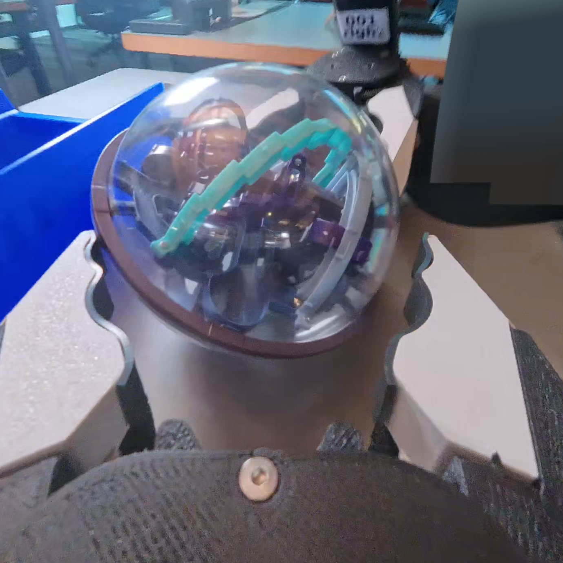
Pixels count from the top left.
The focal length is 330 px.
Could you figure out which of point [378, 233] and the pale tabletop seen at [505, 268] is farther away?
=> pale tabletop seen at [505, 268]
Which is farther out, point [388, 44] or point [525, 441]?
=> point [388, 44]
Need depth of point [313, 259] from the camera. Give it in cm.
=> 13.0
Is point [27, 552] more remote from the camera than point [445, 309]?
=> No
